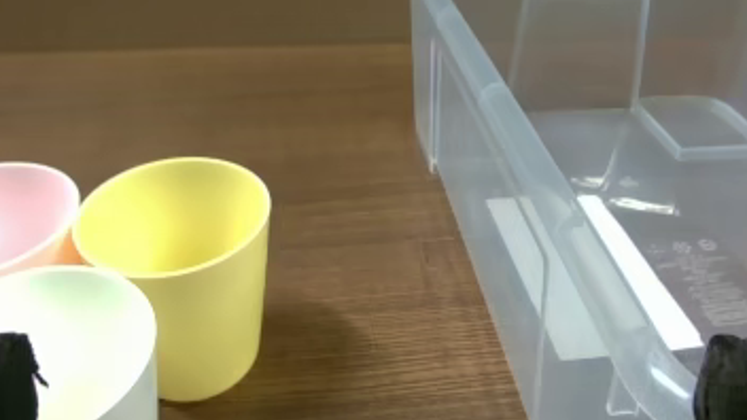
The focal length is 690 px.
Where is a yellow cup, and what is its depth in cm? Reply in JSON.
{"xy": [172, 221], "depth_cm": 31.4}
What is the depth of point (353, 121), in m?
0.503
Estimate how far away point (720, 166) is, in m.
0.460
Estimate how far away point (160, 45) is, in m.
0.603
